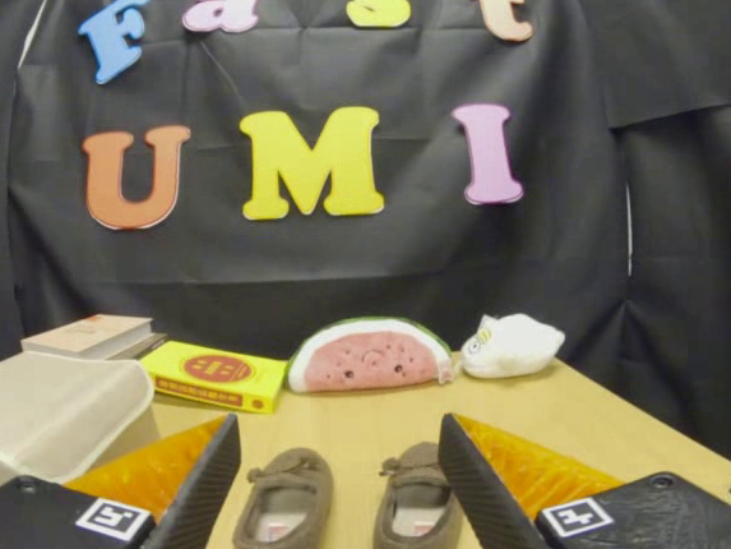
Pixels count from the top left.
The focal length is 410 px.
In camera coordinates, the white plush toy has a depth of 68.5 centimeters.
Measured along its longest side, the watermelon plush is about 28.4 centimeters.
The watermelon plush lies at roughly 69.7 centimeters from the camera.
